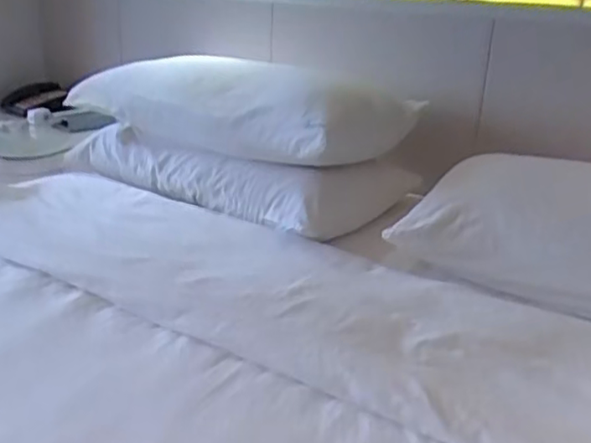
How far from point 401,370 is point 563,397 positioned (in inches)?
8.29

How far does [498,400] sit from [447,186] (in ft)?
1.637

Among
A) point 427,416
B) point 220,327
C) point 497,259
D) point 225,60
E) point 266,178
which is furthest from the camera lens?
point 225,60

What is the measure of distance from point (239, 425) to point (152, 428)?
0.103 metres

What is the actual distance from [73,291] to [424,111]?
35.68 inches

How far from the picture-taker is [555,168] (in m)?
1.230

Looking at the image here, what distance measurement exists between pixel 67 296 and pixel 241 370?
0.353 m

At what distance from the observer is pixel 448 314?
0.972m

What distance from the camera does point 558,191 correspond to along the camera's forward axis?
114.1cm

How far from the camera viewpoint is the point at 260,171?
132.9 cm

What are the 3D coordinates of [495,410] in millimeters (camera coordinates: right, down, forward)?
(247, 234, 772)

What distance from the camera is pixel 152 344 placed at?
90.8cm

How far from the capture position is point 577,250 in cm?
104.5

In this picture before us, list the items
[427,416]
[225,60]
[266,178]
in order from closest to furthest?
[427,416] < [266,178] < [225,60]

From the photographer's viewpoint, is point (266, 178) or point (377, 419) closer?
point (377, 419)

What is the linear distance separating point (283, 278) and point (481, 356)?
336 mm

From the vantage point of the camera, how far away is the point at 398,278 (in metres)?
1.081

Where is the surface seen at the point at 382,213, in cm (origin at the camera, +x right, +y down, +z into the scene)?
(21.4, -1.9, 153.2)

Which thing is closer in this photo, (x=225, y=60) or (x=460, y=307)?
(x=460, y=307)

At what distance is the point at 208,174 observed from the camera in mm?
1349

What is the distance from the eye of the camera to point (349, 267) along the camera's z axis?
1.087 meters

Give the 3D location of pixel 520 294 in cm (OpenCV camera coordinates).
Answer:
(37.2, 12.1, 103.4)

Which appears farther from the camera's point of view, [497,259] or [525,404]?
[497,259]
